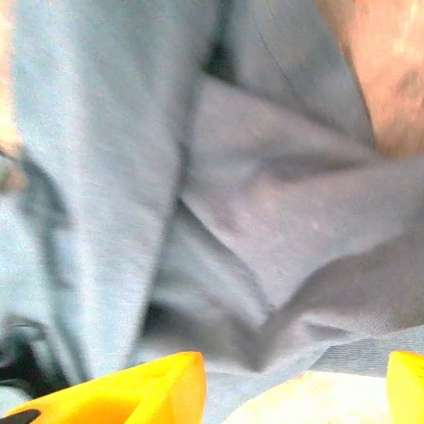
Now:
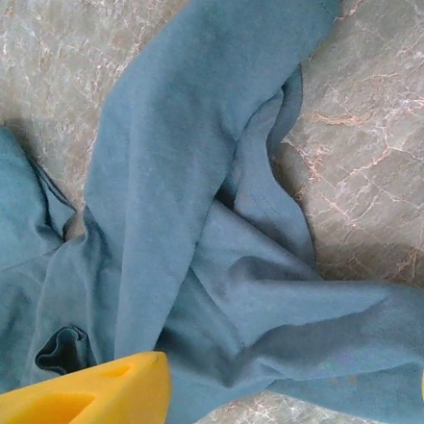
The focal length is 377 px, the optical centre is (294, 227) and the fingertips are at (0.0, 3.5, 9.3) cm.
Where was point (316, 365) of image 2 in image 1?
[409, 305]
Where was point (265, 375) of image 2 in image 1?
[318, 340]
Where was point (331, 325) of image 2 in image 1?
out of view
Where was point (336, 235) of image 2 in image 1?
[407, 95]
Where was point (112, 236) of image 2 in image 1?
[59, 178]
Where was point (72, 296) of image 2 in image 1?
[19, 276]
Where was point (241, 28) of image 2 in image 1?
out of view
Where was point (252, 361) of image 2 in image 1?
[293, 325]
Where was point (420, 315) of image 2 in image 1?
out of view
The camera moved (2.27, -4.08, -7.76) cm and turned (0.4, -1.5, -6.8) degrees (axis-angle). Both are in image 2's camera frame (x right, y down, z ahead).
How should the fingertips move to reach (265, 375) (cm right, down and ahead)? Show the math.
Match in image 1: (318, 340)
Lens distortion: small
Corrected for the turn = (318, 340) rotated by (-0.4, 1.5, 6.8) degrees = (314, 346)
Disparity in x = 314 - 265 = 49 px
Pixels from centre = 314 - 294 = 20 px
Depth = (focal length * move right - pixels from centre * move ahead) / disparity = (377 * 2.27 - 20 * (-7.76)) / 49 = (855.79 - (-155.2)) / 49 = 1010.99 / 49 = 20.6 cm
Right of the camera = (x - centre x) * depth / focal length = (265 - 294) * 20.6 / 377 = -1.6 cm
Down from the camera = (y - centre y) * depth / focal length = (375 - 227) * 20.6 / 377 = 8.1 cm
From the fingertips = (right, down, depth) - fingertips = (-1.6, 8.1, 20.6) - (0.0, 3.5, 9.3) = (-1.6, 4.6, 11.3) cm
Would the fingertips close on that exact spot? no
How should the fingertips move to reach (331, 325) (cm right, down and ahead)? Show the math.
Match in image 1: out of view, so can't triangulate
Depth by eye ≈ 18.4 cm
Right of the camera = (x - centre x) * depth / focal length = (331 - 294) * 18.4 / 377 = 1.8 cm
Down from the camera = (y - centre y) * depth / focal length = (325 - 227) * 18.4 / 377 = 4.8 cm
From the fingertips = (right, down, depth) - fingertips = (1.8, 4.8, 18.4) - (0.0, 3.5, 9.3) = (1.8, 1.3, 9.1) cm
Would the fingertips close on that exact spot? no
